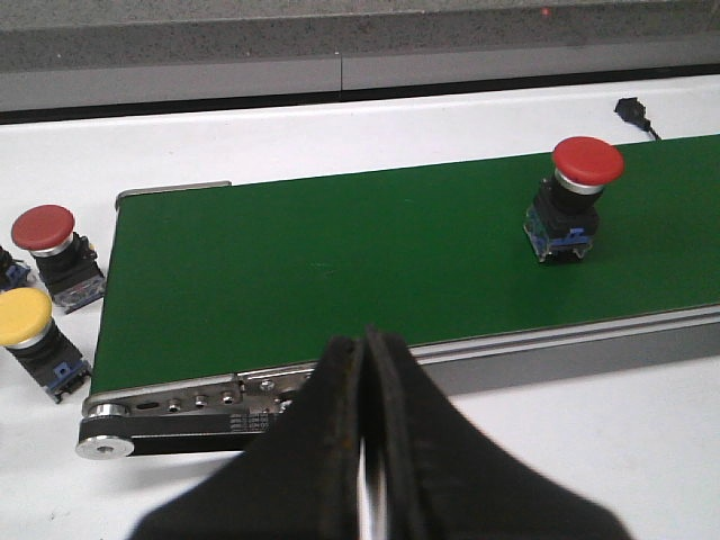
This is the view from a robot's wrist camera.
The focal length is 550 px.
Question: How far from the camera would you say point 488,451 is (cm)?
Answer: about 7.0cm

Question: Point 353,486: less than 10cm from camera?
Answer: yes

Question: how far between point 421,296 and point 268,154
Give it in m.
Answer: about 0.250m

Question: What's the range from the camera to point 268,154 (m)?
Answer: about 0.520m

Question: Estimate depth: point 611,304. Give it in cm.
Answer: about 33.5cm

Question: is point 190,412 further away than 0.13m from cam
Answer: yes

